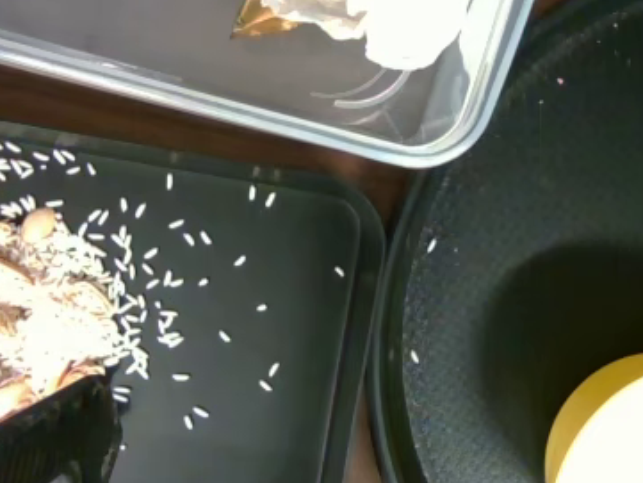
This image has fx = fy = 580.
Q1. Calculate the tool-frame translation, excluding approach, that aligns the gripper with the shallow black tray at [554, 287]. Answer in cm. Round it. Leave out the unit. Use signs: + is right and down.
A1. (7, 8)

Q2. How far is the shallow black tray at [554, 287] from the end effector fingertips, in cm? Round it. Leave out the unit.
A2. 18

